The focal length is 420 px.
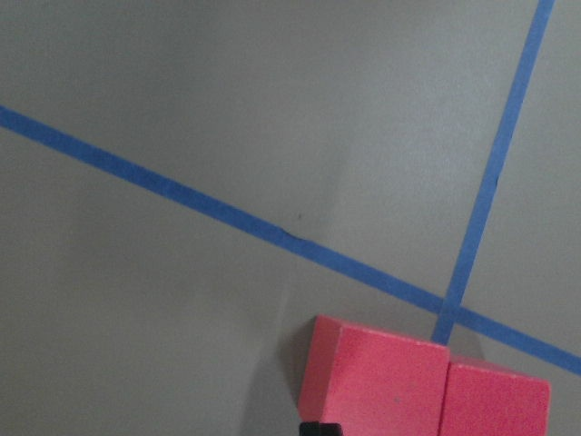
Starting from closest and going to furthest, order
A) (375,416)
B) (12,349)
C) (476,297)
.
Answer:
1. (375,416)
2. (12,349)
3. (476,297)

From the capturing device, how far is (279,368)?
21.6 centimetres

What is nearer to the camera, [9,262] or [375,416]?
[375,416]

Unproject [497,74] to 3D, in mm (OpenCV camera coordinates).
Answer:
(127, -89, 257)

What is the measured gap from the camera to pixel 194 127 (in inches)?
8.91

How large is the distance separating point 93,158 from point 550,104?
26.9 cm

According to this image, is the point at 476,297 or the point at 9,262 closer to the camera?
the point at 9,262

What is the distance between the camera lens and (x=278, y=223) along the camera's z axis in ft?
0.74

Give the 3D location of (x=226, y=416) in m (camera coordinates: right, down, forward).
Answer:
(-0.032, 0.098, 0.210)

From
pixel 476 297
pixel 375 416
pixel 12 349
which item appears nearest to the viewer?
pixel 375 416

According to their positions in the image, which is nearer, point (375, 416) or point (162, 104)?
point (375, 416)

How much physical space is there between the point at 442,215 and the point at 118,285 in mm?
179

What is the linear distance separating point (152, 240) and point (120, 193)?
2.9cm

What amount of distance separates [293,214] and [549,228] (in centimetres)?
15.3

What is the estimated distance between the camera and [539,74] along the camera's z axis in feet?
0.86

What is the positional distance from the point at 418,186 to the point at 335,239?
0.190 feet

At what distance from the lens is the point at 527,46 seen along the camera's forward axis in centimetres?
26.3

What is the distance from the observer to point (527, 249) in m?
0.24

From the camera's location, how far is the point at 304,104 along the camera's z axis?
237 mm

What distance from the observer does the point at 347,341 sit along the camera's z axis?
0.572ft

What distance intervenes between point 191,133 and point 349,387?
14.8 cm

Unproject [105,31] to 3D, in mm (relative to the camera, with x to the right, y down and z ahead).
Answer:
(-99, -101, 226)

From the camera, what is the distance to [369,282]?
22.9 cm
